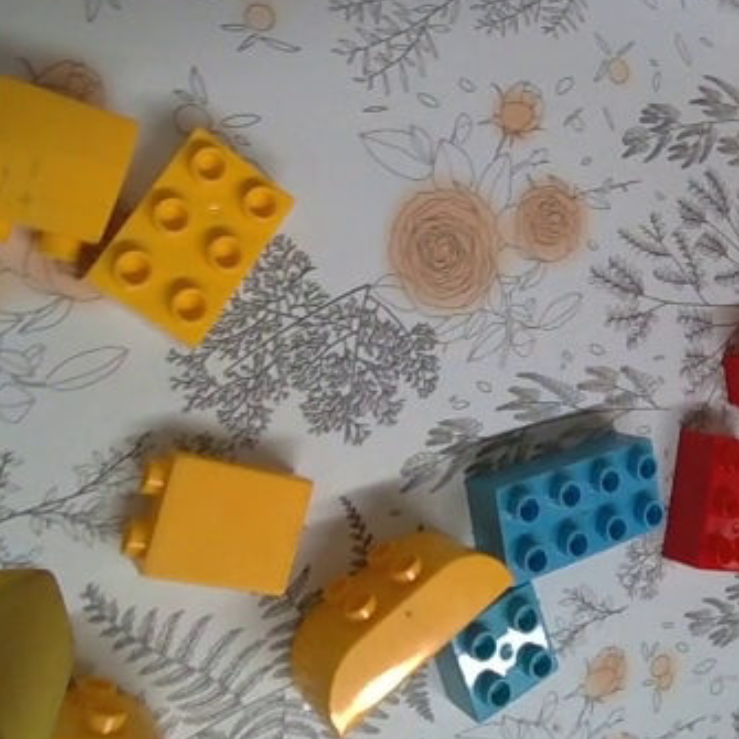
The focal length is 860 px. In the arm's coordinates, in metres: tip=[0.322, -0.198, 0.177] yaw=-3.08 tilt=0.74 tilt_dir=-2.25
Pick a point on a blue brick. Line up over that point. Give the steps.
Blue brick: at (545, 512)
Going straight down, the gripper lands at: (187, 463)
Offset right in the image ≈ 0.109 m
Offset up in the image ≈ -0.024 m
Image right, in the arm's axes = (cos(yaw), sin(yaw)) = (cos(-3.08), sin(-3.08)) = (-0.998, -0.062)
Image up, in the arm's axes = (-sin(yaw), cos(yaw)) = (0.062, -0.998)
Move = offset right × image right + offset up × image up = 0.109 × (-0.998, -0.062) + (-0.024) × (0.062, -0.998) = (-0.110, 0.017) m
Target = tip + move = (0.322, -0.198) + (-0.110, 0.017) = (0.212, -0.181) m
Distance to move = √((-0.110)² + 0.017²) = 0.111 m
Lined up to begin with (within 0.02 m)? 0.111 ≥ 0.02, so no
